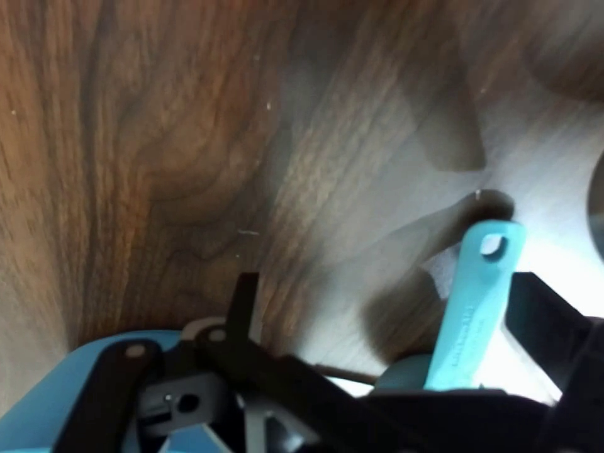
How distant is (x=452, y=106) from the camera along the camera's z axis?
13.2 cm

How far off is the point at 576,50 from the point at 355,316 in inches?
5.37

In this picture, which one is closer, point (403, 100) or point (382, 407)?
point (382, 407)

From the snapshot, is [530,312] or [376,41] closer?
[376,41]

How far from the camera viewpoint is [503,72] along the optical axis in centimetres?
12.4

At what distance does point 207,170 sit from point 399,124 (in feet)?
0.20

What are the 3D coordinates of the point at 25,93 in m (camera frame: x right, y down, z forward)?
(-0.077, -0.037, 0.128)

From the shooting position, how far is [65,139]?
0.460 feet

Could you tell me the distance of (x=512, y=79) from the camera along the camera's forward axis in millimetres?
126

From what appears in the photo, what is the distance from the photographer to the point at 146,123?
136 mm

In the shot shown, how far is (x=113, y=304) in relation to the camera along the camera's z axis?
207 millimetres

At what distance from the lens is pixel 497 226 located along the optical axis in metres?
0.16

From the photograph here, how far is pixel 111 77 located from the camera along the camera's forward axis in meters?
0.12

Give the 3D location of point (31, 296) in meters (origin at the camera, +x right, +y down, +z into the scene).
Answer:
(-0.119, 0.031, 0.203)

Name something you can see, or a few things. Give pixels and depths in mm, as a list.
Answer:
- tabletop (165, 164): 148 mm

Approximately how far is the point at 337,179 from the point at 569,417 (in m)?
0.09

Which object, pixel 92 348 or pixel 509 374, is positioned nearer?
pixel 92 348
